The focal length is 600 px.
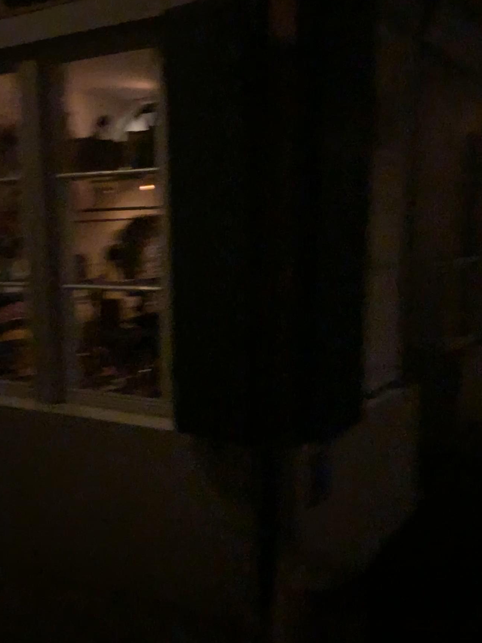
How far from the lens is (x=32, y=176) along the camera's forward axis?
2592 millimetres

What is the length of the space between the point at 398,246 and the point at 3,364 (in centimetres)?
214

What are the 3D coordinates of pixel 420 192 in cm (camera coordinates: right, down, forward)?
(106, -76, 357)

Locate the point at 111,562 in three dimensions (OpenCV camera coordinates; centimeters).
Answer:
(-56, 104, 261)

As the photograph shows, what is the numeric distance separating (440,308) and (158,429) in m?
2.18

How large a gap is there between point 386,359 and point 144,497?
4.50ft

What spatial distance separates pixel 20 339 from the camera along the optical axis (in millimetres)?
3087

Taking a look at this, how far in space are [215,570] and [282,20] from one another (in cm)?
203

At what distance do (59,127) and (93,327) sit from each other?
0.92 m

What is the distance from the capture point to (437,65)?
3.30 metres

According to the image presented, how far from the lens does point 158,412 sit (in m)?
2.49

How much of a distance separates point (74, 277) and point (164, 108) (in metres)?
0.92

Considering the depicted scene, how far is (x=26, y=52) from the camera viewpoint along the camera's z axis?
2.50 metres

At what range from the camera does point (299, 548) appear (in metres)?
2.21

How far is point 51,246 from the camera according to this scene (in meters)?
2.61

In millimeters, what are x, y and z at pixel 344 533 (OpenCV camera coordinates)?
(427, 875, 2501)

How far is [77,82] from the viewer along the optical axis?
162 inches

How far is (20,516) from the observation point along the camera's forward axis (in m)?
2.82
